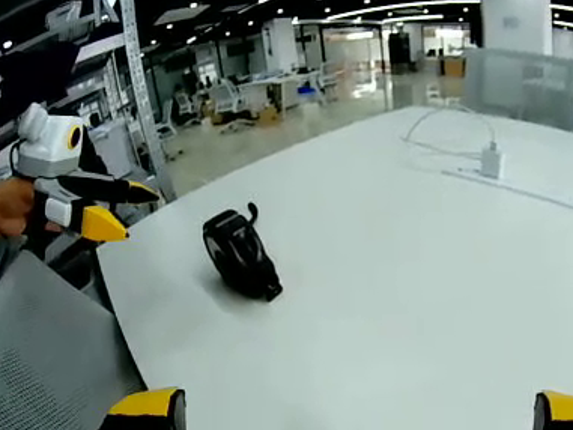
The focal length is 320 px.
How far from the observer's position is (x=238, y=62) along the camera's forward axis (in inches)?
225.84

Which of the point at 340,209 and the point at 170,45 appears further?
the point at 170,45

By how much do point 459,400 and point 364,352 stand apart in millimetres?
93

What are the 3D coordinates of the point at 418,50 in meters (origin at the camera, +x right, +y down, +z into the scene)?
(2.150, -2.971, 4.730)

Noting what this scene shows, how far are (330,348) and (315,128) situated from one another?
349.7 centimetres

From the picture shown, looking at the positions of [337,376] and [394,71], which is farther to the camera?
[394,71]

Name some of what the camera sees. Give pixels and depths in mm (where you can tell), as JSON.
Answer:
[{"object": "mesh chair", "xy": [41, 409]}, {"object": "tape measure", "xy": [244, 251], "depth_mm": 335}]

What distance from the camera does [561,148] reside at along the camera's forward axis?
1.784 ft

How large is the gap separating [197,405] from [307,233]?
0.891 feet

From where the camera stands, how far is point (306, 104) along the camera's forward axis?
15.729ft

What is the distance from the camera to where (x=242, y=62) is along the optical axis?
18.868 feet

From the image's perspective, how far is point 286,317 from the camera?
314 mm

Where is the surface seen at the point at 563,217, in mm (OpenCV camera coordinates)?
(395, -4, 333)

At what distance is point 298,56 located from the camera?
17.617 ft

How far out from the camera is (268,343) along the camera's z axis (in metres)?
0.29

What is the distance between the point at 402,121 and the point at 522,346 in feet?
2.68

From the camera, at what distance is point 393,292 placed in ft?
1.01
